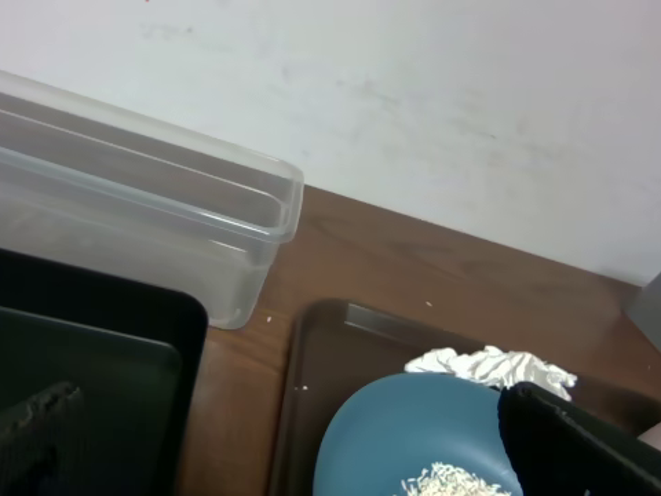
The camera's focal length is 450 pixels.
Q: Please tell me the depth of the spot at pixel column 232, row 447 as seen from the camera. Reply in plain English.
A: The range from the camera to the spot at pixel column 232, row 447 is 259 mm.
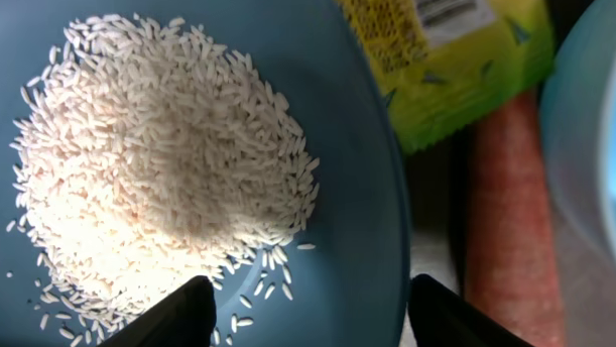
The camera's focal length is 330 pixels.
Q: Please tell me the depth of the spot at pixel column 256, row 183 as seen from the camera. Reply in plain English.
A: The range from the camera to the spot at pixel column 256, row 183 is 115 mm.
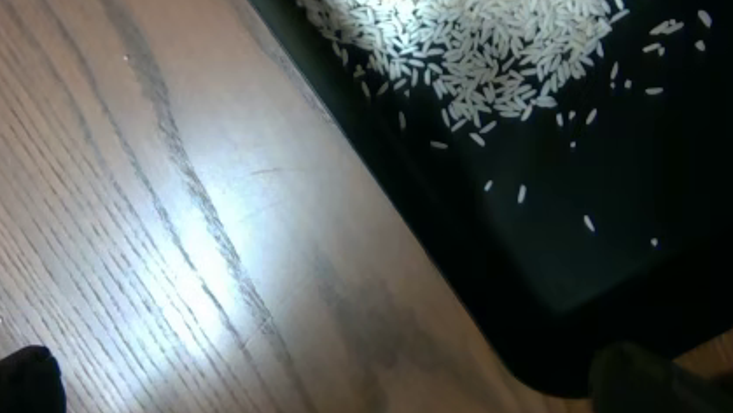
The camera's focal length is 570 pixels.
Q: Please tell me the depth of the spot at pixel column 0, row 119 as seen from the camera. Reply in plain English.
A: The range from the camera to the spot at pixel column 0, row 119 is 228 mm.
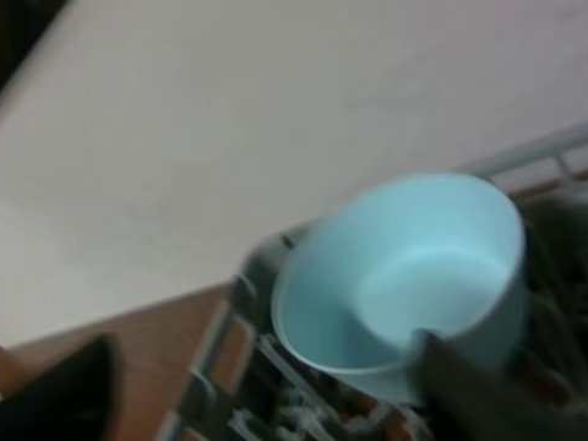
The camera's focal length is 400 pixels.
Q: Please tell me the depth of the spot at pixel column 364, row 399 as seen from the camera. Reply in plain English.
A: The range from the camera to the spot at pixel column 364, row 399 is 290 mm.
